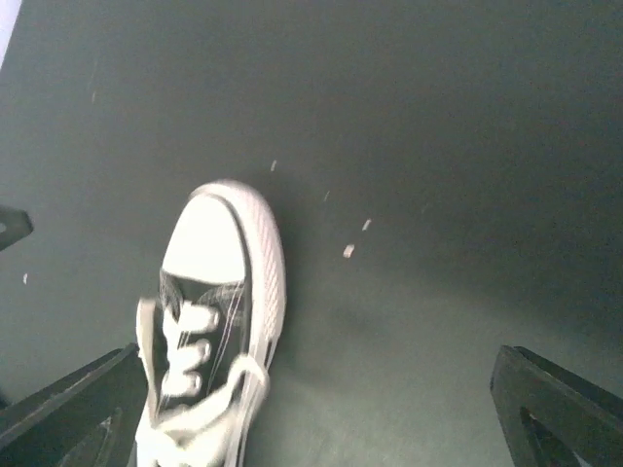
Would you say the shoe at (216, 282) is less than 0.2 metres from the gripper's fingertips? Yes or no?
Yes.
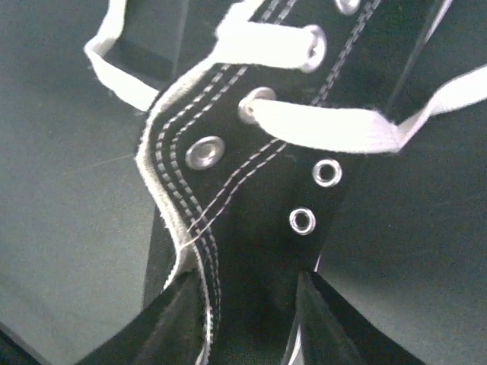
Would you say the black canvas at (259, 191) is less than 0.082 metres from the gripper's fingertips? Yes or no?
Yes.
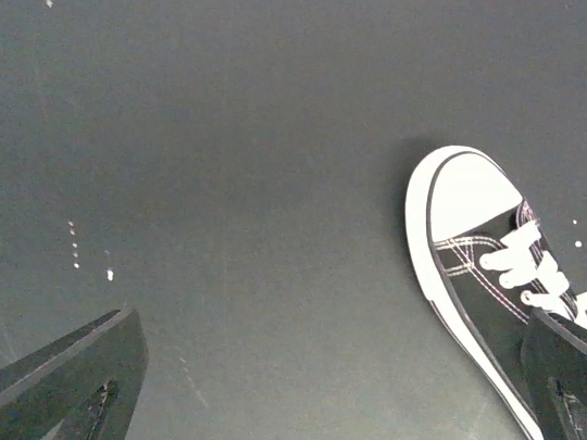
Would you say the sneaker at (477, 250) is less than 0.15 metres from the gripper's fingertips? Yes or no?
No.
